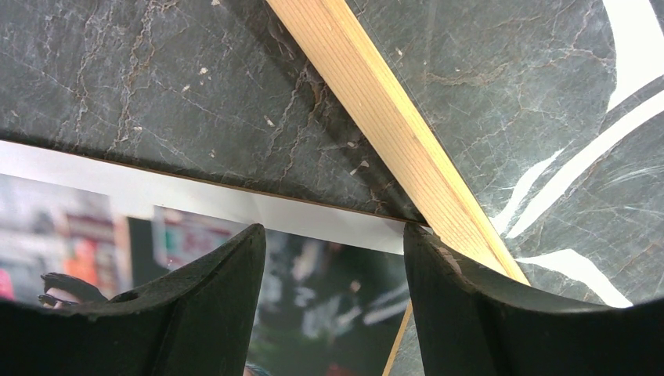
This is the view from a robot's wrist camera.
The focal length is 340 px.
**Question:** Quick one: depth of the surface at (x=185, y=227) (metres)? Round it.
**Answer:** 0.16

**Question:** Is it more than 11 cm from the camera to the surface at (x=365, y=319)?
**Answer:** yes

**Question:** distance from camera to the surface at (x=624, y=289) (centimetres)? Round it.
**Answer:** 16

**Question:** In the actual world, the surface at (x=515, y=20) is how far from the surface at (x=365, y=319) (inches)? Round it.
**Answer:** 6

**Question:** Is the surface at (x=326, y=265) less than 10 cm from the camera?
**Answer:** no

